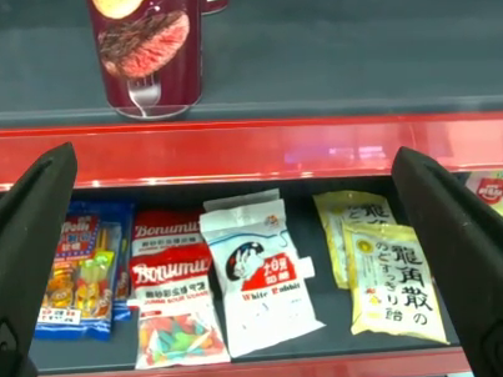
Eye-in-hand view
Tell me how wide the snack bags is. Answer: Probably around 12.4 cm.
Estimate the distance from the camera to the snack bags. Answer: Roughly 60.0 cm from the viewpoint.
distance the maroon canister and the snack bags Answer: The distance is about 47.0 cm.
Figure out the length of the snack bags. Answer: Probably 24.0 cm.
